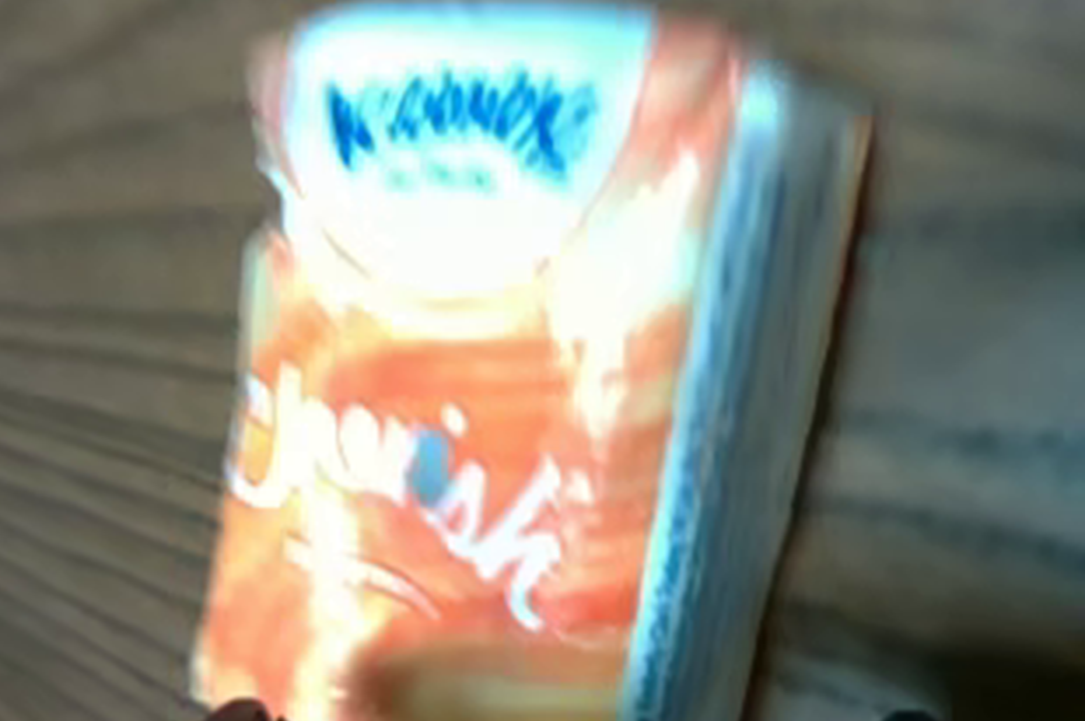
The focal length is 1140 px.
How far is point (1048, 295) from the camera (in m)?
0.097
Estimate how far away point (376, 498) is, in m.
0.102
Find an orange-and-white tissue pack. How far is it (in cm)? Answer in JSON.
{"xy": [540, 267], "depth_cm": 9.2}
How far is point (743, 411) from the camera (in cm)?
9.4
